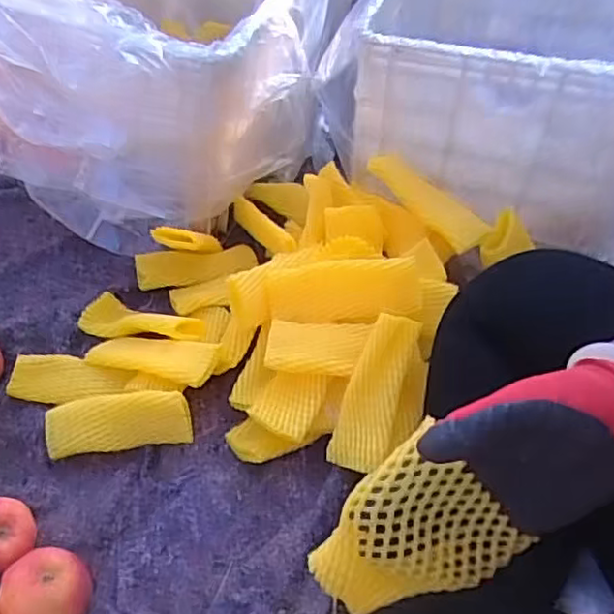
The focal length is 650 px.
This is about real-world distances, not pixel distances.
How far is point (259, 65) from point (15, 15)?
264mm

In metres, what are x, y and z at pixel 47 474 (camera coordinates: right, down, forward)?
(-0.274, 0.177, 0.650)

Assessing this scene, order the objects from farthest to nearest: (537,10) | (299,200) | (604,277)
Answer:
1. (537,10)
2. (299,200)
3. (604,277)

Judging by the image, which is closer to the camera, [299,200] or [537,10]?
[299,200]

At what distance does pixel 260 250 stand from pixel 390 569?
0.500 meters

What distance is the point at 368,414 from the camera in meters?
0.622

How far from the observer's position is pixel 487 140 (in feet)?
2.545

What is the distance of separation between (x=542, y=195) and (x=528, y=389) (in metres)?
0.456

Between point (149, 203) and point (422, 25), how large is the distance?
0.646 metres

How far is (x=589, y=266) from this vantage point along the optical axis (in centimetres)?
62.6

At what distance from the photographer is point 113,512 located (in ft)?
2.031

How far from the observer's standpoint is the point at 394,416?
0.623m

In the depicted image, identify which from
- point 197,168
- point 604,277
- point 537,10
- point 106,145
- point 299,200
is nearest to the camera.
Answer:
point 604,277

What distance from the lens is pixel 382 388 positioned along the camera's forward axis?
628mm

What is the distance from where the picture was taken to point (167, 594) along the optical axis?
58.9cm

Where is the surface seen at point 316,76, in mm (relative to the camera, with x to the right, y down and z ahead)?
(7, -281, 818)

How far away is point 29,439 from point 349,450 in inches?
13.43

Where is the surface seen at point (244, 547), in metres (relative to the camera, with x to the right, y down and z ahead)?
(-0.062, 0.236, 0.621)

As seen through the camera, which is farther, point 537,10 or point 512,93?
point 537,10

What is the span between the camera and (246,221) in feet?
2.812

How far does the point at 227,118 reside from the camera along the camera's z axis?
71.8cm

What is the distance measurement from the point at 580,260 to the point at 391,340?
18.3cm

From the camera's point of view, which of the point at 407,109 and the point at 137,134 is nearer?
the point at 137,134
